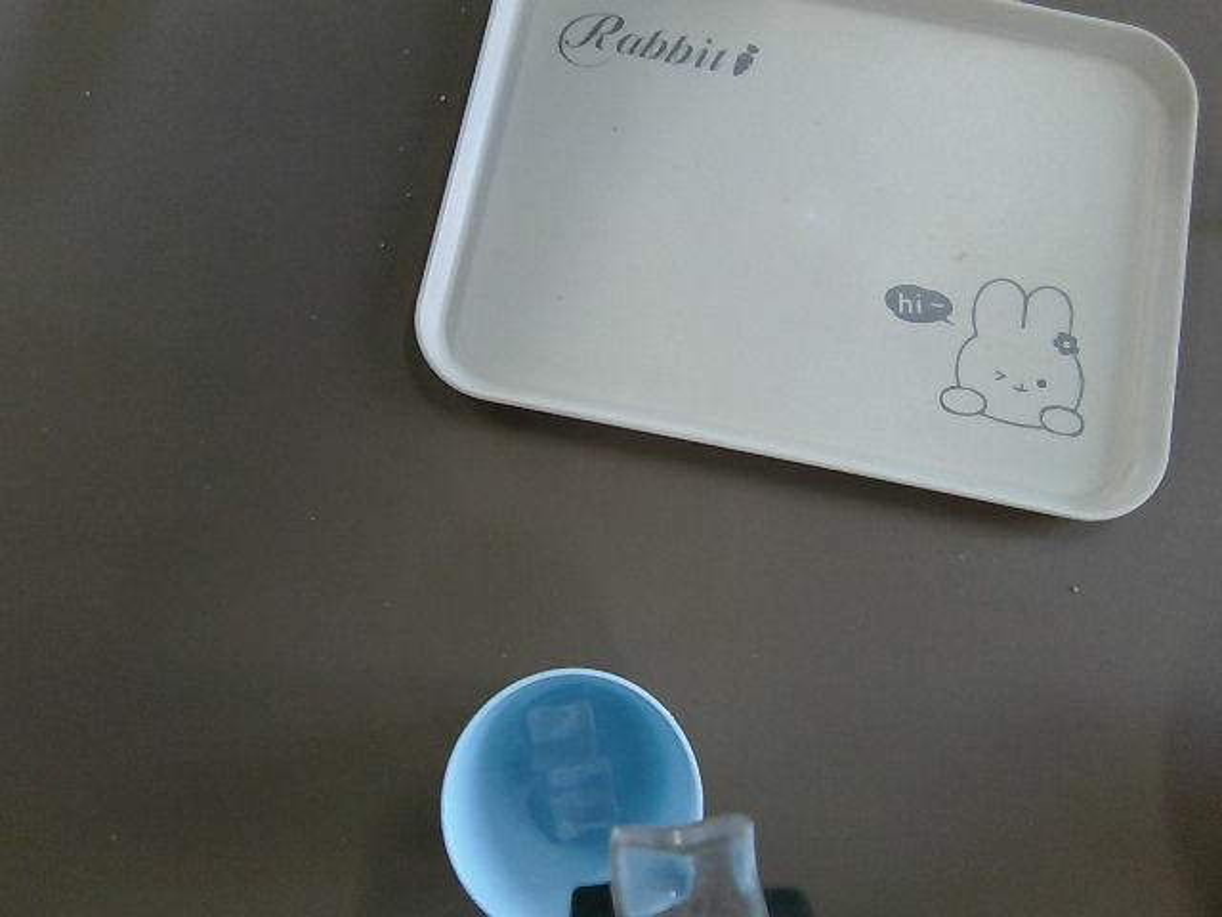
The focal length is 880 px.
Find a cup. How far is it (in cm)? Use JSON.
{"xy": [569, 755], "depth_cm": 33.0}
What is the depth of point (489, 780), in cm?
30.4
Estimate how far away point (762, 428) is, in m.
0.362
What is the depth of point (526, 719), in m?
0.320
